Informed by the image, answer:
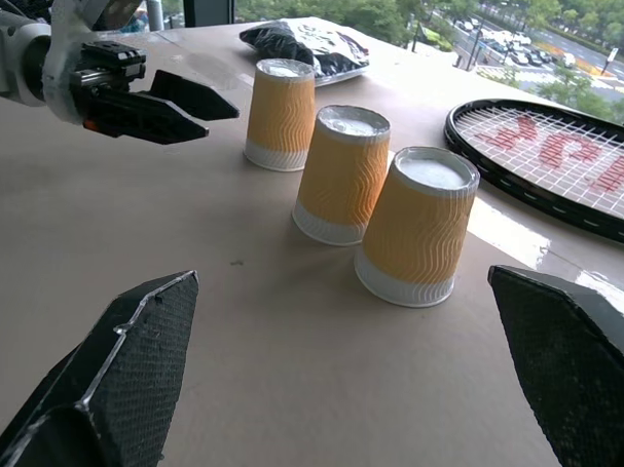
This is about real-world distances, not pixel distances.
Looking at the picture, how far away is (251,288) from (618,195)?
364mm

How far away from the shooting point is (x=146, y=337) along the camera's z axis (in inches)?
2.81

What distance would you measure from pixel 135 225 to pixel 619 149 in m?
0.524

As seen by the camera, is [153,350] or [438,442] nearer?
[153,350]

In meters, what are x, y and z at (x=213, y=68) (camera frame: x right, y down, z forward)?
(-0.138, -0.231, 0.563)

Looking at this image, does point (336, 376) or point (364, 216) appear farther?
point (364, 216)

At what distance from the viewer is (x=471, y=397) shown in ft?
0.696

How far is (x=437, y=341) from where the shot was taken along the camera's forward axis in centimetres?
24.0

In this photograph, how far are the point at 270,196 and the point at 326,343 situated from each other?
151 millimetres

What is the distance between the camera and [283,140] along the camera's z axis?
35.9 centimetres

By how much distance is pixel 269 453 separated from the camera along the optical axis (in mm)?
180

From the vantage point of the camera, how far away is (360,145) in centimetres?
26.1

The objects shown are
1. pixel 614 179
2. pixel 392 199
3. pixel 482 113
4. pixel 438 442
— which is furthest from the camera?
pixel 482 113

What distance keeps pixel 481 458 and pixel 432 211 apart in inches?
4.87

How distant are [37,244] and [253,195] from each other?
158mm

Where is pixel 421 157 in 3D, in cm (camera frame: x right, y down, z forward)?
(6.6, -4.5, 24.3)

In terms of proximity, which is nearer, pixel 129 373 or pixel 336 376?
pixel 129 373

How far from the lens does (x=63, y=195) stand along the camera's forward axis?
30.0 centimetres

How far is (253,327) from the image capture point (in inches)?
9.15

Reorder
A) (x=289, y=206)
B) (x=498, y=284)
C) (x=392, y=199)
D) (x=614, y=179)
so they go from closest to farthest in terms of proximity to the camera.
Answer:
(x=498, y=284) → (x=392, y=199) → (x=289, y=206) → (x=614, y=179)

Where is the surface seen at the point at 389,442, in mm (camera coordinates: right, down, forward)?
(36, 98, 189)

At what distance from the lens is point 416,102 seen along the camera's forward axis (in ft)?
1.810

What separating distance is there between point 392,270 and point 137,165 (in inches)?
9.35
